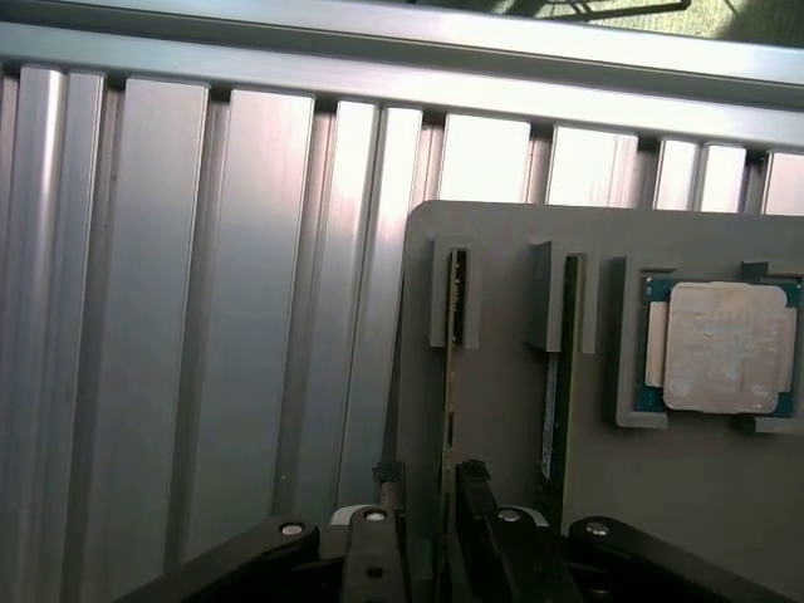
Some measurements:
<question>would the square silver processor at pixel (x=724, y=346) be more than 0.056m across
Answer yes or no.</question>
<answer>no</answer>
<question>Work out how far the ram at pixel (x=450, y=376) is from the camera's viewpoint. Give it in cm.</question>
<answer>~15.9cm</answer>
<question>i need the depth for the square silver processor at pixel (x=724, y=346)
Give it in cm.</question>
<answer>~16.2cm</answer>
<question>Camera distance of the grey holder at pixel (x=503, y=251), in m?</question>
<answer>~0.175m</answer>
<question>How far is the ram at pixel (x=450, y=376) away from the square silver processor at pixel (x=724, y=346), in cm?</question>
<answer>~9.1cm</answer>
